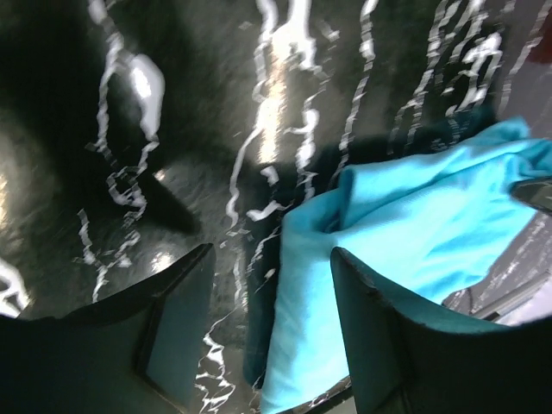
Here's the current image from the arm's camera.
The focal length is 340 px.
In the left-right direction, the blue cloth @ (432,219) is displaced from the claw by 90 mm right.
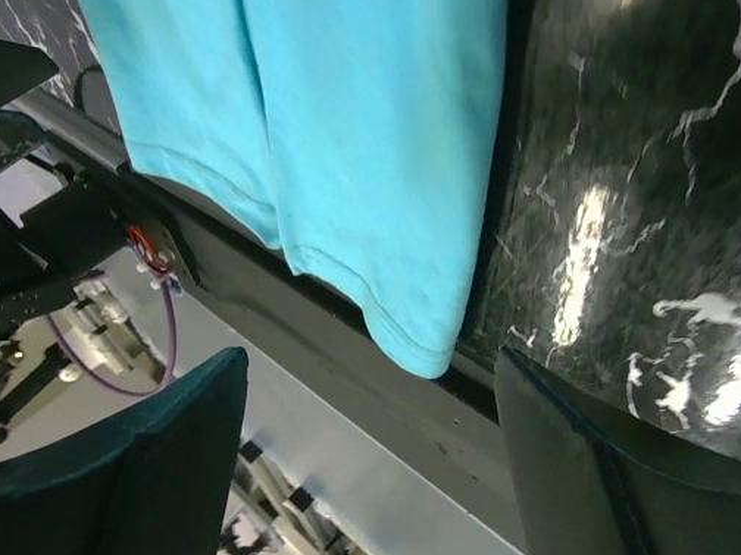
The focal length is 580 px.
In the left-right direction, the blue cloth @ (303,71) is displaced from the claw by 21 mm left.
